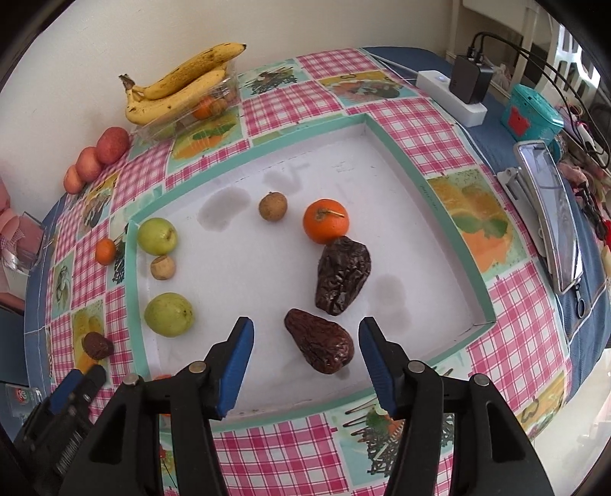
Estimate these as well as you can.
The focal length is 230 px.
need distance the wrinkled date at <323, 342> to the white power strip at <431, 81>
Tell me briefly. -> About 36.8 cm.
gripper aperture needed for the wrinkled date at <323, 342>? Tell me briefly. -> 3.1 cm or so.
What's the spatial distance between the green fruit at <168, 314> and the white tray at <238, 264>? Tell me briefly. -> Approximately 7.6 cm.
